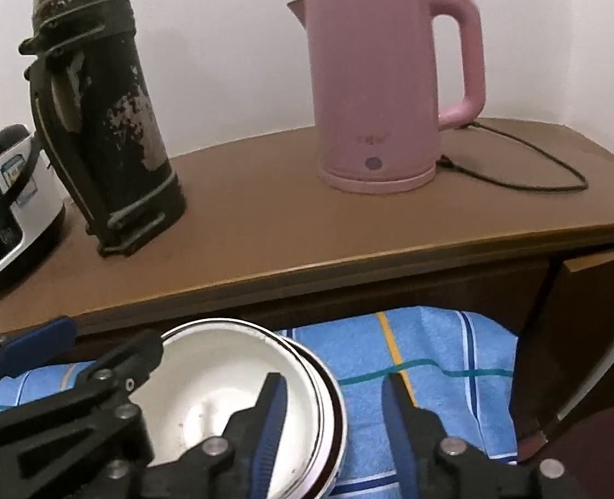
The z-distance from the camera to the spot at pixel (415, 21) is 0.258 m.
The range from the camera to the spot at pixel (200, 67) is 0.509 m.
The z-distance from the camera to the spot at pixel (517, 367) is 0.394 m.
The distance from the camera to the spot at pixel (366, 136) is 0.320 m.
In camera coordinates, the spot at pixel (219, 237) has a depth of 0.324 m.
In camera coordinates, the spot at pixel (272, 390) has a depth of 0.106 m.
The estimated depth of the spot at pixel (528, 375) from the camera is 0.410 m.
